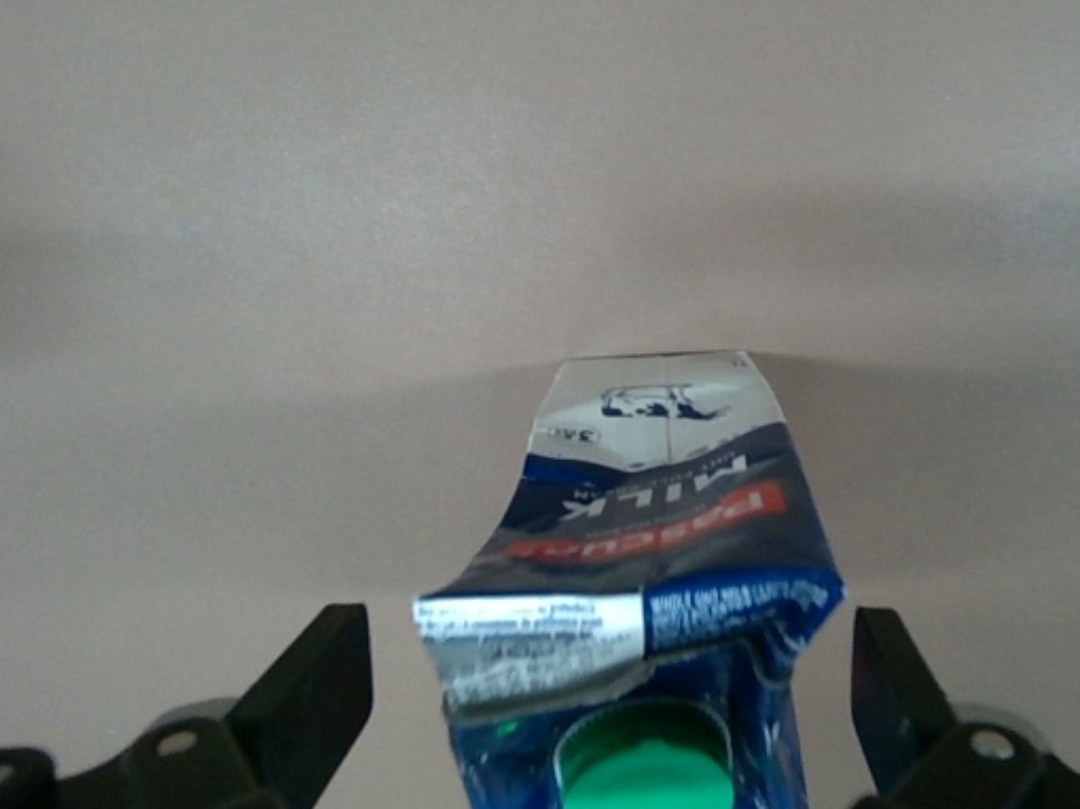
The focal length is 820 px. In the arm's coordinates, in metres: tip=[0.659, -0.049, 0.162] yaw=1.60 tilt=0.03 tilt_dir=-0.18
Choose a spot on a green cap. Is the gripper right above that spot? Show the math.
Green cap: at (644, 765)
Where the gripper would land: (611, 660)
Offset right in the picture ≈ 0.008 m
Offset up in the picture ≈ -0.002 m
Picture right, in the arm's axes = (cos(yaw), sin(yaw)) = (cos(1.60), sin(1.60)) = (-0.029, 1.000)
Picture up, in the arm's axes = (-sin(yaw), cos(yaw)) = (-1.000, -0.029)
Move = offset right · picture right + offset up · picture up = 0.008 · (-0.029, 1.000) + (-0.002) · (-1.000, -0.029) = (0.002, 0.008) m
Target = tip + move = (0.659, -0.049) + (0.002, 0.008) = (0.661, -0.041) m
Length of the move = √(0.002² + 0.008²) = 0.008 m
Lined up (within 0.02 m)? 0.008 < 0.02, so yes
